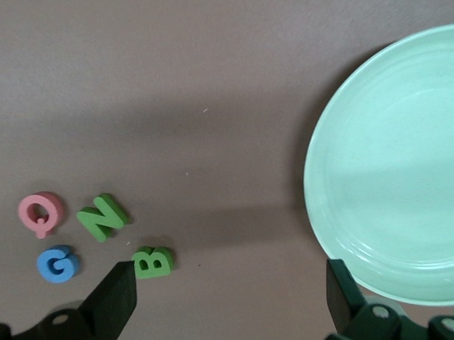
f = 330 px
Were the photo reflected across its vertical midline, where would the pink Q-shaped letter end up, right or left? Right.
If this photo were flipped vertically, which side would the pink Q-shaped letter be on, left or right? Left.
